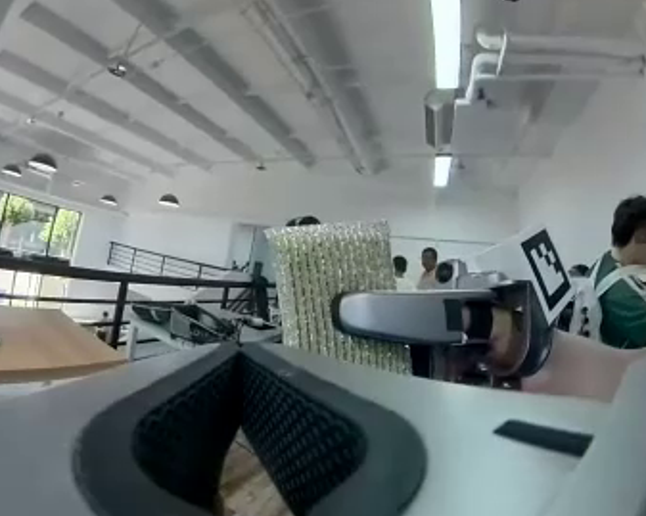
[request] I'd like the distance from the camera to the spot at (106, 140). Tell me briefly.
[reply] The spot at (106, 140) is at a depth of 199.8 in.
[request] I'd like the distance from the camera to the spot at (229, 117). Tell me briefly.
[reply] The spot at (229, 117) is at a depth of 180.5 in.
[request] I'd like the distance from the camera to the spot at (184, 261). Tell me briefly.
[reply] The spot at (184, 261) is at a depth of 272.6 in.
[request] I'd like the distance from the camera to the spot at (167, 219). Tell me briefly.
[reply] The spot at (167, 219) is at a depth of 277.7 in.
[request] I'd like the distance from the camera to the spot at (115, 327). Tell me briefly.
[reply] The spot at (115, 327) is at a depth of 73.7 in.
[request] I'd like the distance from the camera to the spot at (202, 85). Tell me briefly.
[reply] The spot at (202, 85) is at a depth of 138.9 in.
